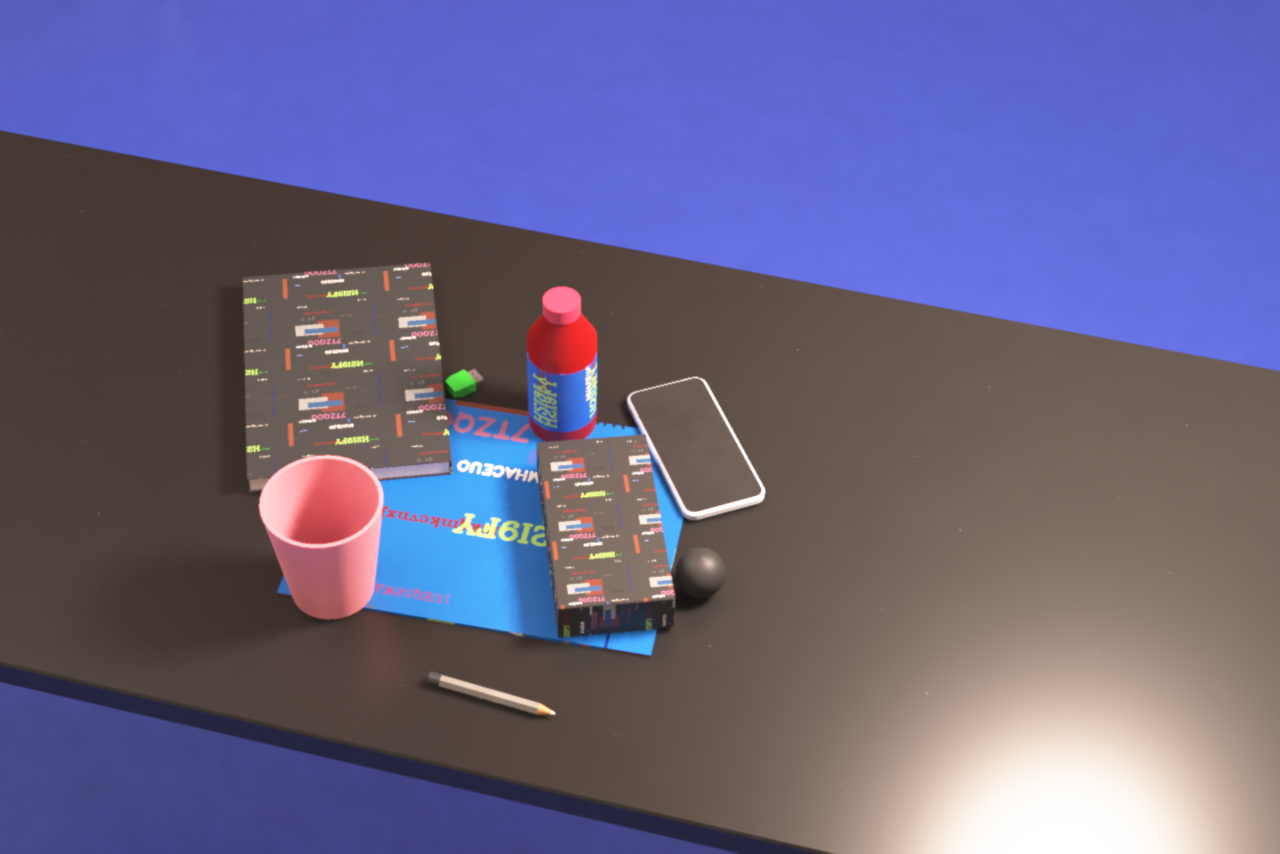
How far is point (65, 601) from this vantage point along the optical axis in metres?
1.657

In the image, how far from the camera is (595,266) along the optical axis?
193.4 cm

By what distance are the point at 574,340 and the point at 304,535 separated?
26.3 cm

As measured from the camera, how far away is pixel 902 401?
5.987ft

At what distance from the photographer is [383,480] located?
68.74 inches

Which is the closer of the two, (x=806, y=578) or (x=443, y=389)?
(x=806, y=578)

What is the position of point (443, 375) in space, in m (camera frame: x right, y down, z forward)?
(-0.169, -0.044, 1.835)

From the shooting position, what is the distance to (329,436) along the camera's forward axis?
69.14 inches

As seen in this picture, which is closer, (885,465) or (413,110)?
(885,465)

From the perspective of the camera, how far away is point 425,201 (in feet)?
9.983

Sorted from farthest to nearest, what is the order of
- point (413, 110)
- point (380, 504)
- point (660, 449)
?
point (413, 110) > point (660, 449) > point (380, 504)

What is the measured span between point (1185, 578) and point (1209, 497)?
93 mm

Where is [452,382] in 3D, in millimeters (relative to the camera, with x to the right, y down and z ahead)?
(-159, -38, 1815)

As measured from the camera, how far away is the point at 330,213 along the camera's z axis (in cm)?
197.6

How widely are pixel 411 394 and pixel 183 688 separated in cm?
32.9

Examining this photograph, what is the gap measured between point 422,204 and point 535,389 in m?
1.344

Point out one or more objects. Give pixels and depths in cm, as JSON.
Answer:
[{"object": "cup", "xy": [325, 516], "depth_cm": 166.0}, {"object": "pencil", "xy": [487, 694], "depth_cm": 159.4}]

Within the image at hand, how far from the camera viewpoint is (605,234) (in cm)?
300.2
